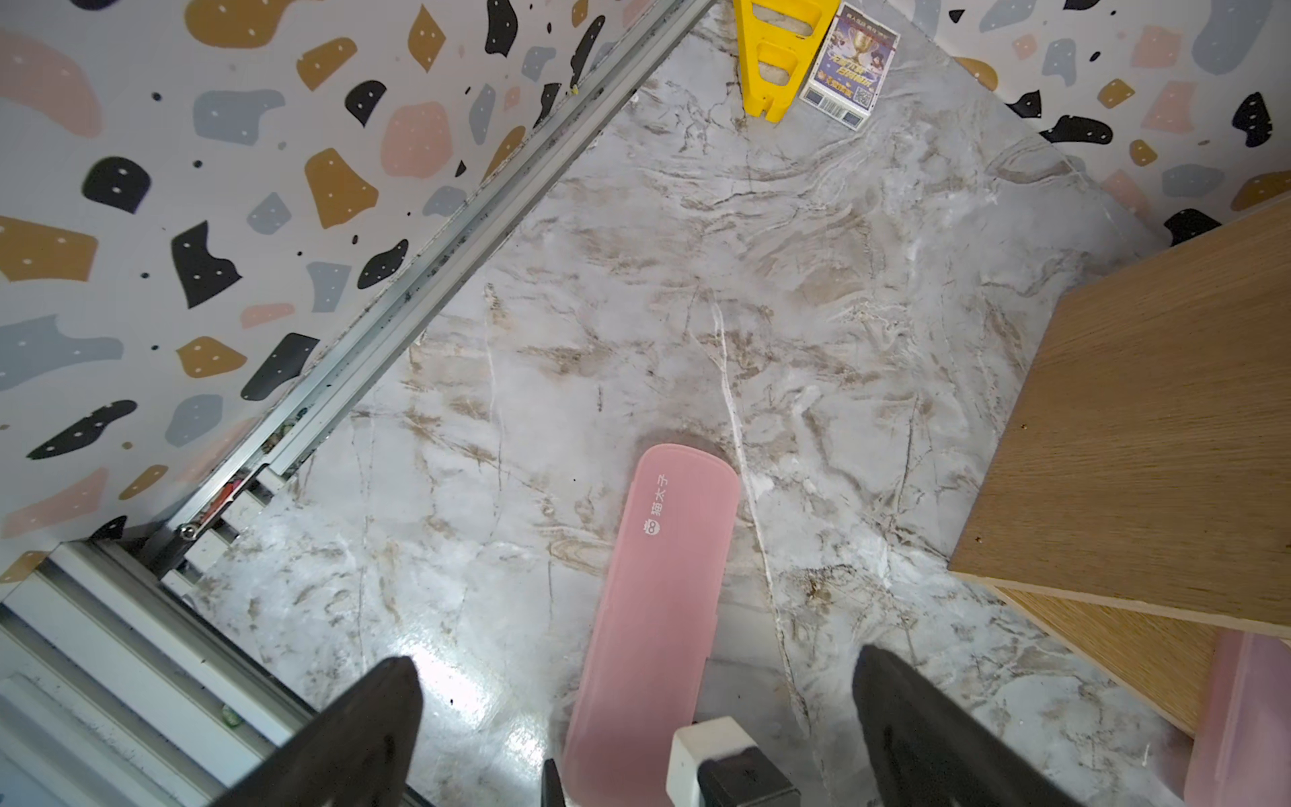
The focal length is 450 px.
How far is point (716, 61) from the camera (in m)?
0.389
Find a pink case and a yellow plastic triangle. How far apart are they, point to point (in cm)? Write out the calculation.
Pink case: pixel (656, 617), depth ~ 30.4 cm
Yellow plastic triangle: pixel (773, 46), depth ~ 38.4 cm
Difference in the image plane ~ 43.4 cm
Depth difference = 38.4 - 30.4 = 8.0 cm
Total distance = sqrt(difference in the image plane**2 + depth difference**2) = sqrt(43.4**2 + 8.0**2) = 44.1 cm
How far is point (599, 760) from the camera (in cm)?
28.0
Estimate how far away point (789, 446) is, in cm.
34.2
